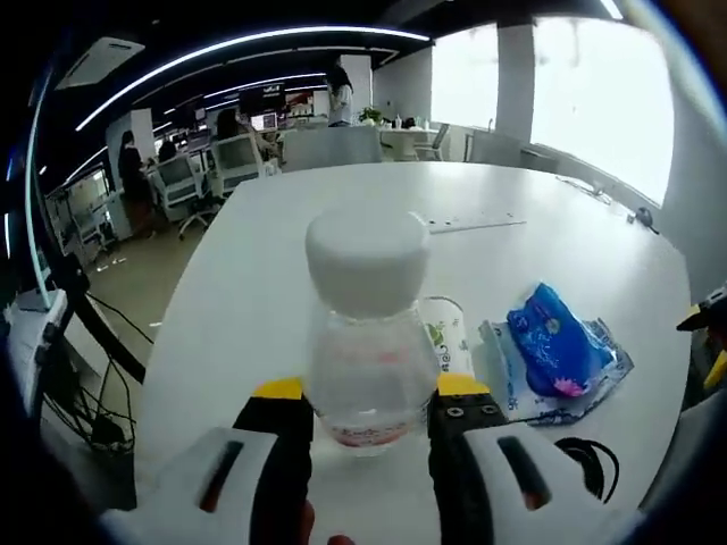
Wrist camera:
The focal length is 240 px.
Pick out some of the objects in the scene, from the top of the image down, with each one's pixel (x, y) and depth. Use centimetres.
green potted plant: [375, 115]; 298.3 cm
white office chair: [327, 147]; 92.1 cm
white office chair: [490, 148]; 191.0 cm
white office chair: [431, 151]; 281.4 cm
white office chair: [177, 184]; 177.2 cm
white can: [442, 317]; 18.2 cm
blue plastic packet: [561, 357]; 17.3 cm

